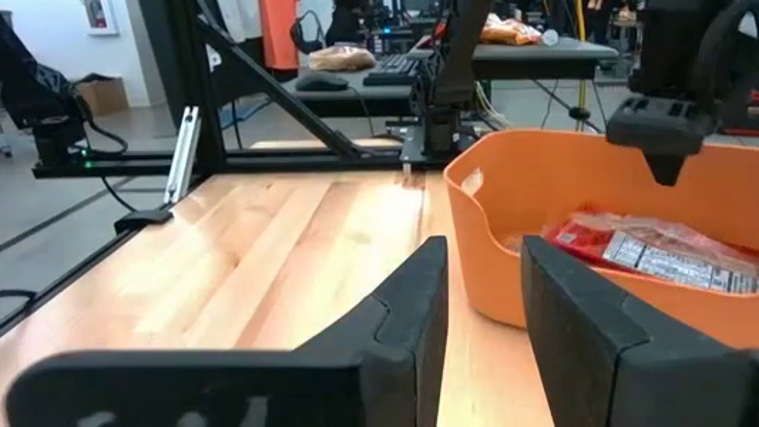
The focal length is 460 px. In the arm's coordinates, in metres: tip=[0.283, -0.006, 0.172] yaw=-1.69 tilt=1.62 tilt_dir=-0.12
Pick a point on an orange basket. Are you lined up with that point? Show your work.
Orange basket: pixel (748, 194)
Going straight down, the gripper lands: below the image
Offset right in the image ≈ 0.267 m
Offset up in the image ≈ 0.293 m
Image right, in the arm's axes = (cos(yaw), sin(yaw)) = (cos(-1.69), sin(-1.69)) = (-0.119, -0.993)
Image up, in the arm's axes = (-sin(yaw), cos(yaw)) = (0.993, -0.119)
Move = offset right * image right + offset up * image up = 0.267 * (-0.119, -0.993) + 0.293 * (0.993, -0.119) = (0.259, -0.300) m
Goal = tip + move = (0.283, -0.006) + (0.259, -0.300) = (0.542, -0.306) m
Distance to move = sqrt(0.259^2 + (-0.300)^2) = 0.396 m
Lined up (within 0.02 m)? 0.396 >= 0.02, so no
